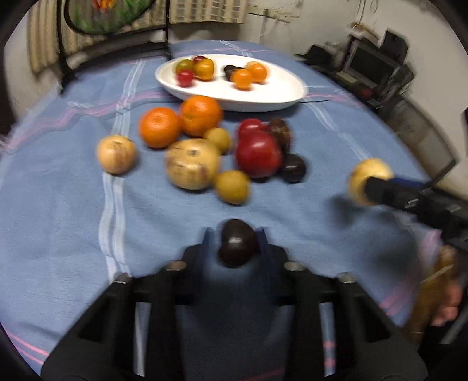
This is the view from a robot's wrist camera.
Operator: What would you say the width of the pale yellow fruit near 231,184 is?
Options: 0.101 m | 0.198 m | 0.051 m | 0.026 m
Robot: 0.026 m
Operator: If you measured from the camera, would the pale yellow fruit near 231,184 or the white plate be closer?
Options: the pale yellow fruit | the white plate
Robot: the pale yellow fruit
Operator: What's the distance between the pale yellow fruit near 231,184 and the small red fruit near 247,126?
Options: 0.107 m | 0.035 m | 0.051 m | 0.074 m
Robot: 0.074 m
